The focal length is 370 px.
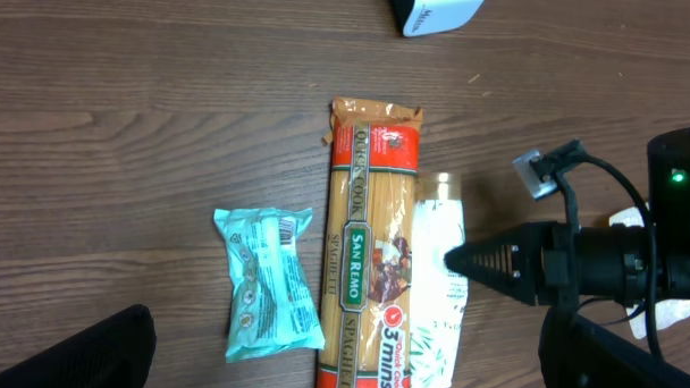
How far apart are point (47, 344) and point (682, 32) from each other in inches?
33.42

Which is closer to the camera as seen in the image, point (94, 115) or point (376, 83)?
point (94, 115)

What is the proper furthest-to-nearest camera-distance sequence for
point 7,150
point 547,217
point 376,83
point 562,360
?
point 547,217
point 376,83
point 7,150
point 562,360

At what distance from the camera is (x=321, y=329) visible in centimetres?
32.8

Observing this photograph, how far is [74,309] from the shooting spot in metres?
0.29

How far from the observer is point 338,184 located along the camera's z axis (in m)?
0.35

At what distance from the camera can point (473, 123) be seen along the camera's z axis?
1.386 feet

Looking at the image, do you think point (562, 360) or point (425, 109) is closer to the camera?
point (562, 360)

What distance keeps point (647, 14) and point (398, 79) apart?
41.2 centimetres

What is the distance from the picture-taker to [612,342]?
7.2 cm

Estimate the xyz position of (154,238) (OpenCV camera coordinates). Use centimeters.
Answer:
(-16.6, 3.9, 31.8)

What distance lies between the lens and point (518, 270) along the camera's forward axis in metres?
0.30

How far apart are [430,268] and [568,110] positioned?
0.936 ft

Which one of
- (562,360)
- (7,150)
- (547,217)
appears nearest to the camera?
(562,360)

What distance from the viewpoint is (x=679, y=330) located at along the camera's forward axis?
461mm

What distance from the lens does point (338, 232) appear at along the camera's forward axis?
340 mm

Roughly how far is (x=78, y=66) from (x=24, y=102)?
0.173 ft

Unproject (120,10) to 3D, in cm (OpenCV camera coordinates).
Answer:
(-20.8, -17.0, 33.7)

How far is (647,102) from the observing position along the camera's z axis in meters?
0.50

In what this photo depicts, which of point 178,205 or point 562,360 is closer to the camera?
point 562,360

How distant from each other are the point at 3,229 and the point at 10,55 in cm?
14.9

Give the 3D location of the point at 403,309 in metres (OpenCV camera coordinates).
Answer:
(0.052, 0.102, 0.327)

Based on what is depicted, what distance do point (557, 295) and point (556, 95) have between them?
0.957 feet
